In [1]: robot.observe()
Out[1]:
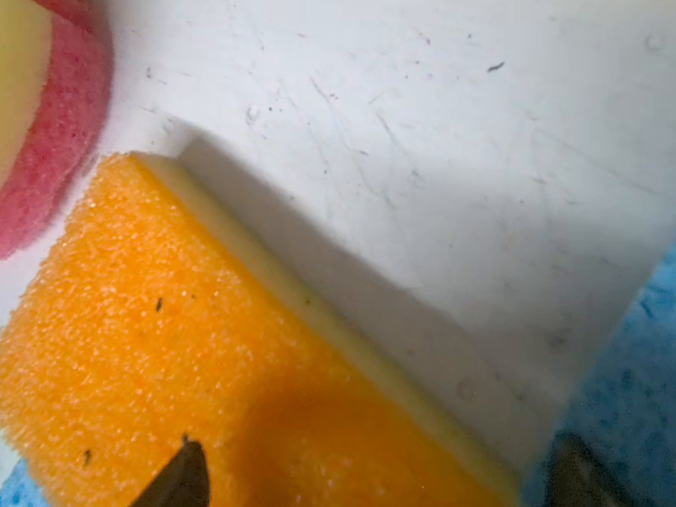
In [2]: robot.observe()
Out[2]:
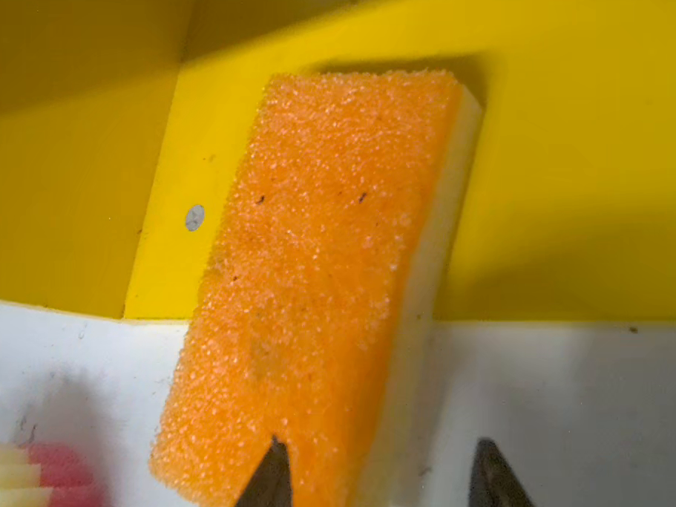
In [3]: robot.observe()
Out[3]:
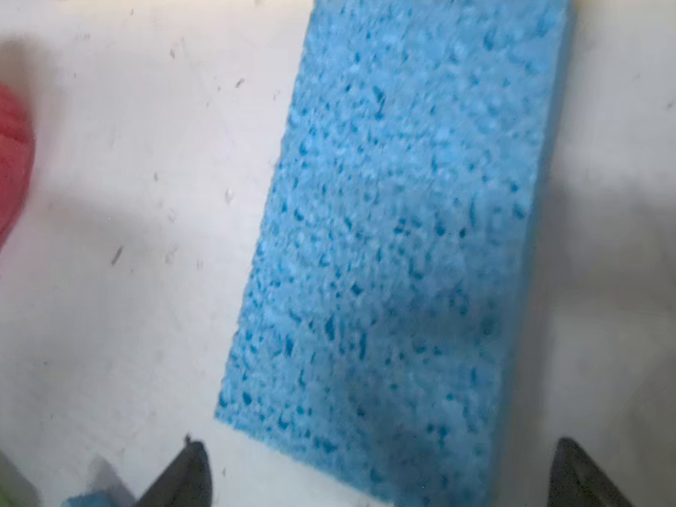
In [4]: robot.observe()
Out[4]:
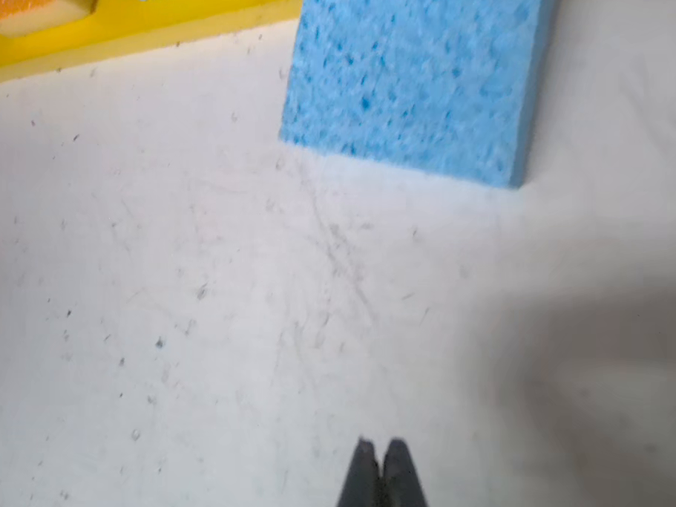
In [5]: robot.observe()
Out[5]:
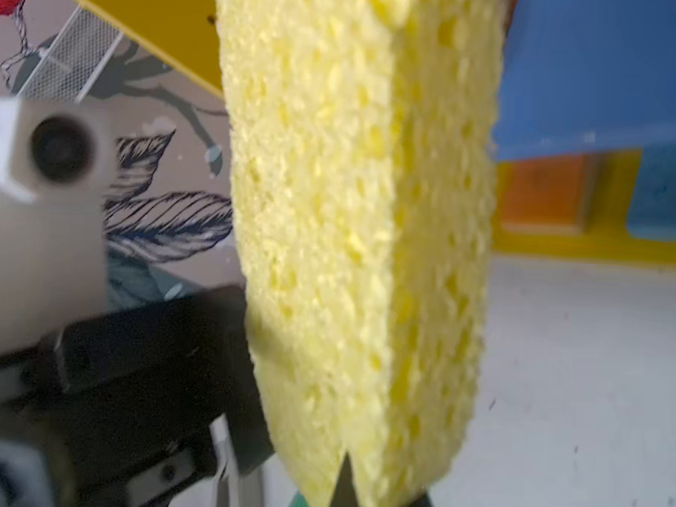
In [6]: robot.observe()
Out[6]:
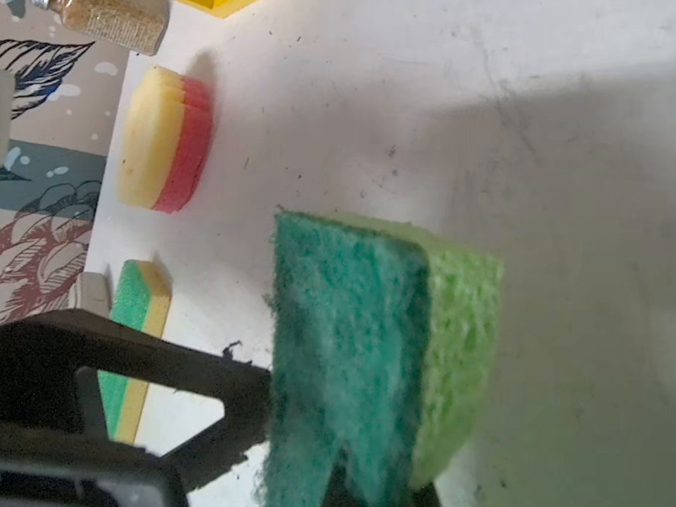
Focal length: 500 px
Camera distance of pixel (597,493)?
12.3cm
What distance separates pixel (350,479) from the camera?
8.6cm
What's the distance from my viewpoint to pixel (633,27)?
11.8cm
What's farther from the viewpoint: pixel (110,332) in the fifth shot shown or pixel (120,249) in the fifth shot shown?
Pixel (120,249) in the fifth shot shown
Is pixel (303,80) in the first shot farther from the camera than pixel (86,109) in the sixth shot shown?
Nope
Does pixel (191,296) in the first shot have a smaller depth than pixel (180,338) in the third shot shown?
Yep
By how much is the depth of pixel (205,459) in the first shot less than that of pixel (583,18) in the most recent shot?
2.7cm
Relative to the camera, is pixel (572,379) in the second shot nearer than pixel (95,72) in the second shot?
Yep
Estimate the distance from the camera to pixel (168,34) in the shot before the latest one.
31.1cm
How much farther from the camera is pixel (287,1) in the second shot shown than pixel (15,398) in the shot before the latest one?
3.0cm
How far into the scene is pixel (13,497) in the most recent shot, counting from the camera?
10.0cm
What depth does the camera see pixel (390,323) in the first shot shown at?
11.9cm
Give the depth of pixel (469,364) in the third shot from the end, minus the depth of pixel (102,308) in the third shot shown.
-7.2cm
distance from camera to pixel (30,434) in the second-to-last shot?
10.1cm
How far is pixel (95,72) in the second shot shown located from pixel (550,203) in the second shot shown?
17.6cm
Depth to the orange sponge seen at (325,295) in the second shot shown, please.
13.4cm
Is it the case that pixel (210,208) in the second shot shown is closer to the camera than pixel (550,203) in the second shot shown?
Nope
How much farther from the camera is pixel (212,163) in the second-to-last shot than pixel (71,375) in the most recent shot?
59.6cm
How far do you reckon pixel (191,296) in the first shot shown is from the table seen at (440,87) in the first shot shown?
7.3cm
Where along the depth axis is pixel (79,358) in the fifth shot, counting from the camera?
17.0cm
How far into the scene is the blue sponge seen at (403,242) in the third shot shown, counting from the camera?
12.7cm
